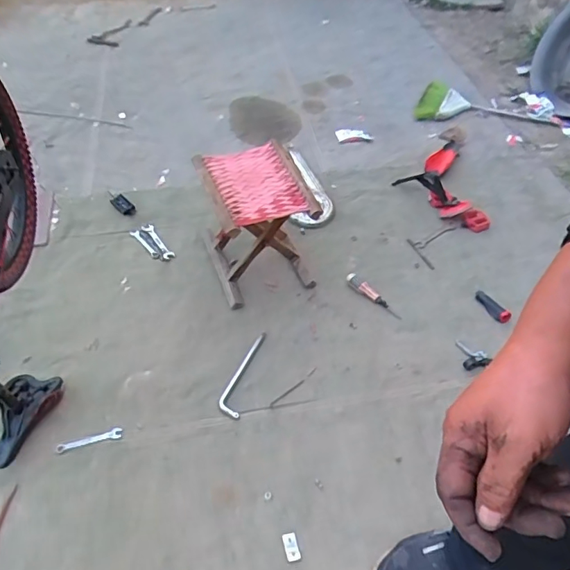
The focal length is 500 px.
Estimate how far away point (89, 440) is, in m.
1.13
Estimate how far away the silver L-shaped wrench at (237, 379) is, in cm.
125.9
